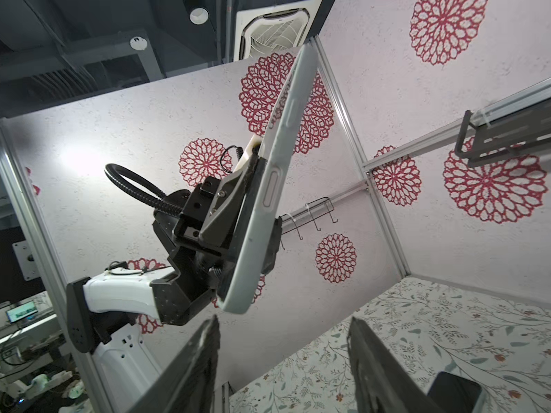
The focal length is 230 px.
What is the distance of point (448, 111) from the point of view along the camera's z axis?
554 mm

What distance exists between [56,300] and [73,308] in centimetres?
33.2

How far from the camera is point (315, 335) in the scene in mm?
818

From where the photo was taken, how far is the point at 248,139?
826 millimetres

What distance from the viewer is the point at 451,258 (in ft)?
2.292

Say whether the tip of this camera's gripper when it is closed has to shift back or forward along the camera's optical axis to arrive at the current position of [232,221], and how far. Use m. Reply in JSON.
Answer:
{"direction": "forward", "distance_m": 0.100}

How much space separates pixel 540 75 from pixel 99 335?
0.904 meters

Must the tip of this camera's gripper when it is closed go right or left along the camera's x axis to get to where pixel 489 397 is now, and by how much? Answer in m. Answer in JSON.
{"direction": "right", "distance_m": 0.358}

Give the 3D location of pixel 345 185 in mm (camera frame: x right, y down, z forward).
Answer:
(277, -78, 895)

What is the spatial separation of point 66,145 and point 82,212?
0.632 feet

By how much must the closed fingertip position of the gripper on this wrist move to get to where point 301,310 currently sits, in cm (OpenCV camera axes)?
(8.9, 29.4, 72.0)

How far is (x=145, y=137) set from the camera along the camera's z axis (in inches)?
29.51

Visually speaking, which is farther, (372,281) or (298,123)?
(372,281)

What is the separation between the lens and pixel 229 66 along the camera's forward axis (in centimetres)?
83.6

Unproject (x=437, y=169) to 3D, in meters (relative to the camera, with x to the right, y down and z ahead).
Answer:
(0.469, -0.102, 0.642)

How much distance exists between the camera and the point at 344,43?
0.790 metres

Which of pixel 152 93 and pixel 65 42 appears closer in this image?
pixel 152 93

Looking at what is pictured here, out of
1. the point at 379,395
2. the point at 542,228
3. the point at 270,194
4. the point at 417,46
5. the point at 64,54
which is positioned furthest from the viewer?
the point at 64,54

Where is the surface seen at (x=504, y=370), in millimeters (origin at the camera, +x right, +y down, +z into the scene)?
(417, 278, 405)

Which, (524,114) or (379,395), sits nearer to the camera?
(379,395)

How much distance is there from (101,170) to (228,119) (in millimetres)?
417

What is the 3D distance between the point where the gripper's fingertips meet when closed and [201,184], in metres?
0.187

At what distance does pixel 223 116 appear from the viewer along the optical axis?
81.2 centimetres

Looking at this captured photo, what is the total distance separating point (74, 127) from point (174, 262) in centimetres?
68.8

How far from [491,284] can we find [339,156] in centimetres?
59.2

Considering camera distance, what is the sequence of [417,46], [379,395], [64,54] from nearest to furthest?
[379,395] < [417,46] < [64,54]

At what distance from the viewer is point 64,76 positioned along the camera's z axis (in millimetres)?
2369
